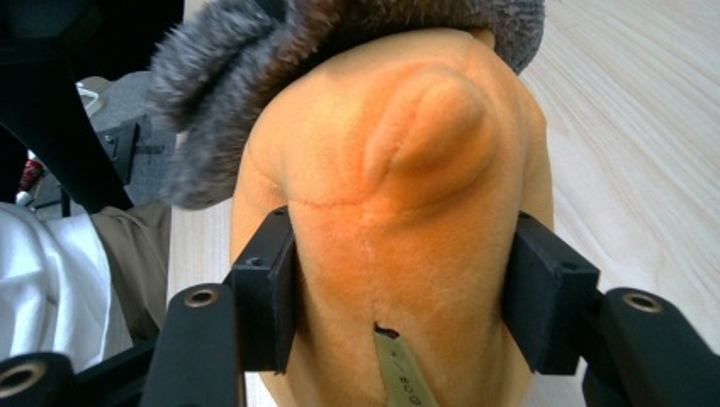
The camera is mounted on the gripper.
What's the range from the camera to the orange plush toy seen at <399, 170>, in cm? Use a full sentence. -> Relative to the camera, the orange plush toy seen at <399, 170> sits at a depth of 6.5 centimetres.
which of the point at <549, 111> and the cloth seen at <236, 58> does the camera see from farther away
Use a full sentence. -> In this photo, of the point at <549, 111> and the cloth seen at <236, 58>, the more distant one is the point at <549, 111>.
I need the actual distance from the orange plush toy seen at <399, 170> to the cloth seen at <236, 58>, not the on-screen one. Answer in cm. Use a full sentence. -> The real-world distance between the orange plush toy seen at <399, 170> and the cloth seen at <236, 58> is approximately 7.0 centimetres.
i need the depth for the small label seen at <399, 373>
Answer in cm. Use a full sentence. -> The small label seen at <399, 373> appears at a camera distance of 7.2 centimetres.
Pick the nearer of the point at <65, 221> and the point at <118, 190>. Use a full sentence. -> Between the point at <65, 221> and the point at <118, 190>, the one that comes first in depth is the point at <65, 221>.
